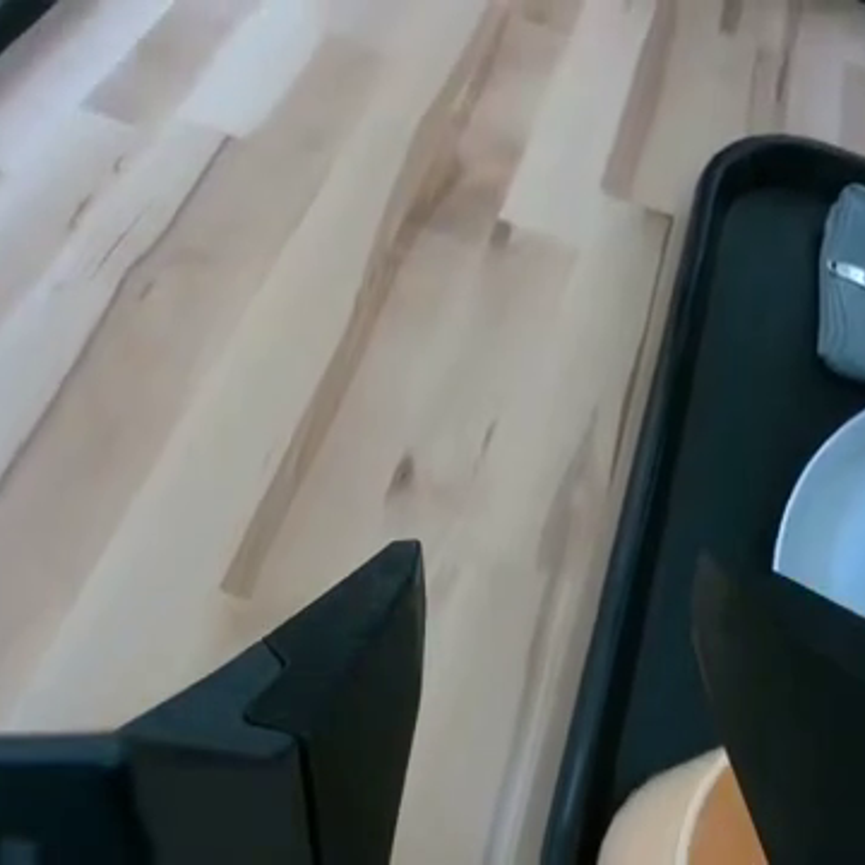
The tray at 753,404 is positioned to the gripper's right.
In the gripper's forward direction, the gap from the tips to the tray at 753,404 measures 25.2 centimetres.
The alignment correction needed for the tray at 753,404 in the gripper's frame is 11.2 centimetres to the right and 5.3 centimetres down.
